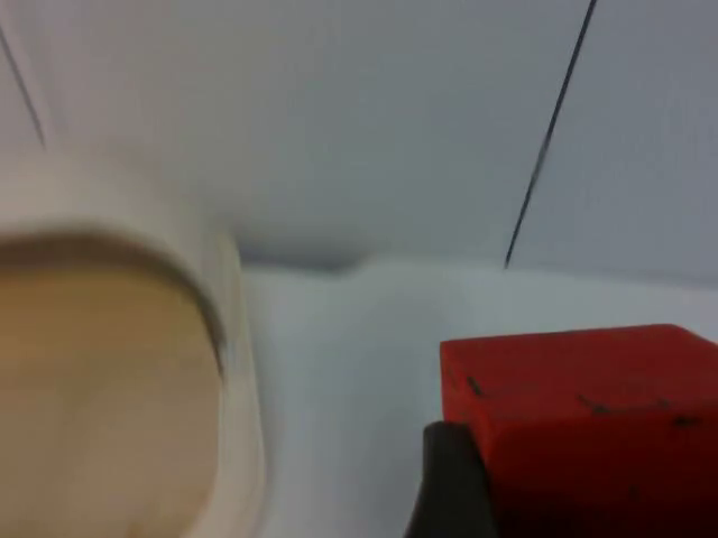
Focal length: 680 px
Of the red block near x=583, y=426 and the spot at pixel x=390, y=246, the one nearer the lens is the red block near x=583, y=426.
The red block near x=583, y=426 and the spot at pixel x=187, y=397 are 470 millimetres apart.
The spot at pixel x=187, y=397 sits 534 millimetres from the camera.
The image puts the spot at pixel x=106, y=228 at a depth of 308 millimetres.
